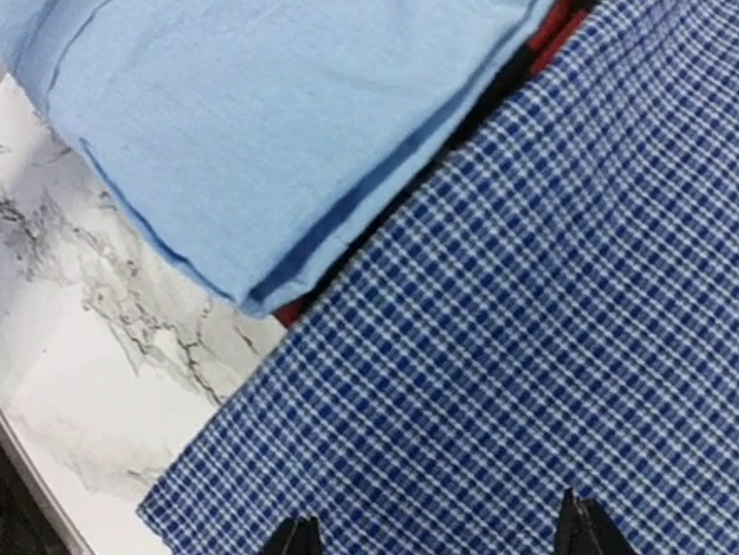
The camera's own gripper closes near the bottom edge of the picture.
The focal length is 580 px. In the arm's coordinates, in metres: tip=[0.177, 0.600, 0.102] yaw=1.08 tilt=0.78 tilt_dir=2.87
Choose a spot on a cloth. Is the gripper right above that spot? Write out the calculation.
Cloth: at (676, 296)
Spot straight below the gripper: (474, 496)
Offset right in the picture ≈ 0.068 m
Offset up in the picture ≈ 0.059 m
Picture right, in the arm's axes = (cos(yaw), sin(yaw)) = (cos(1.08), sin(1.08)) = (0.471, 0.882)
Picture up, in the arm's axes = (-sin(yaw), cos(yaw)) = (-0.882, 0.471)
Move = offset right · picture right + offset up · picture up = 0.068 · (0.471, 0.882) + 0.059 · (-0.882, 0.471) = (-0.020, 0.088) m
New position = tip + move = (0.177, 0.600) + (-0.020, 0.088) = (0.157, 0.688) m
Distance to move = √((-0.020)² + 0.088²) = 0.090 m
Lined up (within 0.02 m)? 0.090 ≥ 0.02, so no
